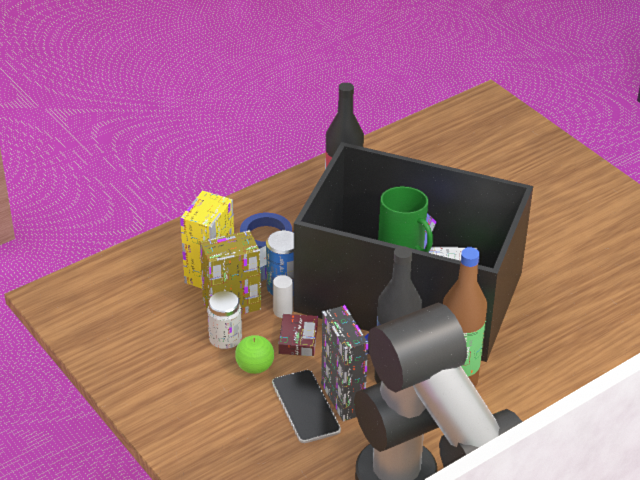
[request] Which of point <70, 145> or the box @ <203, 227> is the shorter distance from the camera? Answer in a sentence.
[reply] The box @ <203, 227> is nearer the lens.
[request] Which of the phone @ <306, 406> or point <251, 127> is the shorter distance from the camera? Answer in a sentence.
[reply] The phone @ <306, 406> is nearer the lens.
[request] Let me know the depth of the mug @ <405, 218>. Answer in feet. Answer in a sentence.
[reply] That's 8.8 ft.
[request] dist the box @ <203, 227> to point <582, 230>, in feet? Answer in a sentence.
[reply] That's roughly 2.6 ft.
